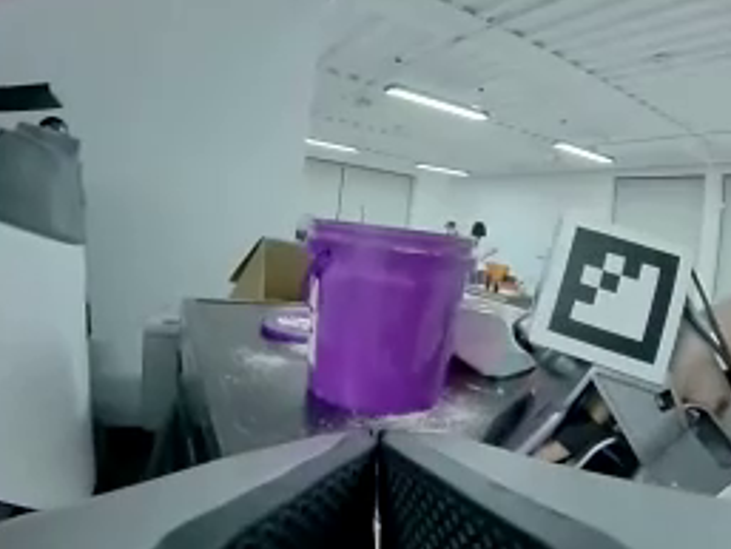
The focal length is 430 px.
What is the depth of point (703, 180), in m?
4.717
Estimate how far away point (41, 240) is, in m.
0.333
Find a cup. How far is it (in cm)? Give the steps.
Location: (385, 311)
Opposite edges: (313, 316), (452, 328)
Span in pixels = sqrt((452 - 313)^2 + (328 - 316)^2) = 140 px
Actual span ≈ 12.7 cm
Distance from the camera = focal length * actual span / span in pixels = 430 * 12.7 / 140 = 39.0 cm
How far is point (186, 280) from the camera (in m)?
1.720
